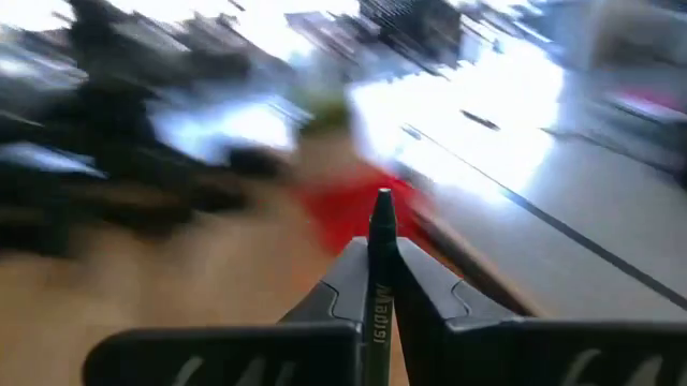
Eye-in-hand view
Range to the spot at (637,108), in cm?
Somewhere near 300.3 cm.
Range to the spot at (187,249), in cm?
Somewhere near 48.2 cm.
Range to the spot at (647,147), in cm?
Somewhere near 253.9 cm.
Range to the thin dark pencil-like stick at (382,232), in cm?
Somewhere near 10.2 cm.
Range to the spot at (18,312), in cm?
Somewhere near 39.5 cm.
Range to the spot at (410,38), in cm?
Somewhere near 233.3 cm.
